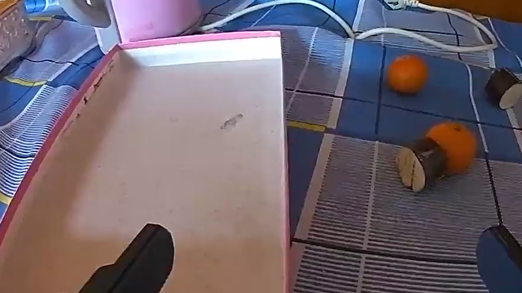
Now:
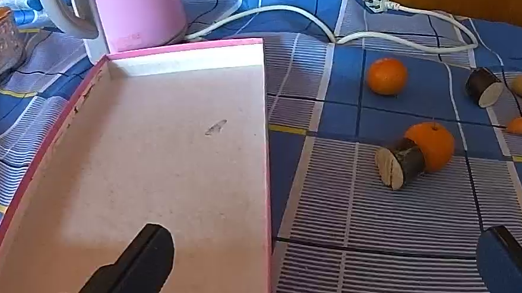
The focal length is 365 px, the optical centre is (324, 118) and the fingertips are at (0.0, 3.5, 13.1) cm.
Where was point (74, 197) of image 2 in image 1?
[82, 189]
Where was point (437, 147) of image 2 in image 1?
[458, 149]
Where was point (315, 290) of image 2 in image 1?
out of view
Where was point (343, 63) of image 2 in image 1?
[362, 59]
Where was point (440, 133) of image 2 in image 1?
[462, 134]
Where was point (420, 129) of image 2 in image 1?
[442, 129]
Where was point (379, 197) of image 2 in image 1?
[399, 199]
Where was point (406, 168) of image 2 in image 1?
[428, 170]
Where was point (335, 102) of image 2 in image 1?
[354, 99]
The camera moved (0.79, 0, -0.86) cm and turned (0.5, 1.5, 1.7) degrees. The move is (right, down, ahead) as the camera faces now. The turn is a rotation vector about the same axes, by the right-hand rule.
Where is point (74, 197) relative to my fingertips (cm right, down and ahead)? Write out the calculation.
Same point in image 1: (82, 189)
Lens distortion: too large to triangulate
Depth by eye: about 22.3 cm
Right of the camera: about -18.8 cm
Down from the camera: about 5.9 cm
From the fingertips = (right, down, depth) - fingertips = (-18.8, 5.9, 22.3) - (0.0, 3.5, 13.1) = (-18.8, 2.4, 9.2) cm
Would the fingertips close on that exact spot? no
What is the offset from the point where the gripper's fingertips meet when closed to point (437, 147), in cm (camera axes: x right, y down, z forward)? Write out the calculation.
Same point in image 1: (458, 149)
Lens distortion: too large to triangulate
Depth by eye: about 25.6 cm
Right of the camera: about 8.2 cm
Down from the camera: about 2.2 cm
From the fingertips = (right, down, depth) - fingertips = (8.2, 2.2, 25.6) - (0.0, 3.5, 13.1) = (8.2, -1.3, 12.5) cm
Would the fingertips close on that exact spot? no
